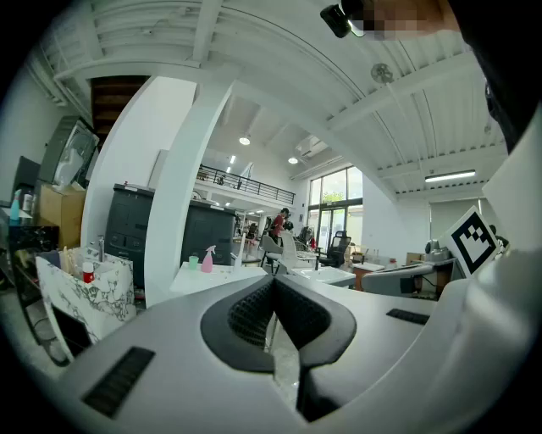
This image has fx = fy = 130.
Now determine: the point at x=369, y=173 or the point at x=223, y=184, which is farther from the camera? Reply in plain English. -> Probably the point at x=223, y=184.
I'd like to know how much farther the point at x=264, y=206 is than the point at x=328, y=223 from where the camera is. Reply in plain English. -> Roughly 1.05 metres farther from the camera.
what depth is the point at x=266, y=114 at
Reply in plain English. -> It's roughly 4.67 metres from the lens.
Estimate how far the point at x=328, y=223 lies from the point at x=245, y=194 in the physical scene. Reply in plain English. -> roughly 4.40 metres
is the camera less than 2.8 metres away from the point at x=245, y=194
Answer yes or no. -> no
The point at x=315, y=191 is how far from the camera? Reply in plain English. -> About 7.12 metres.
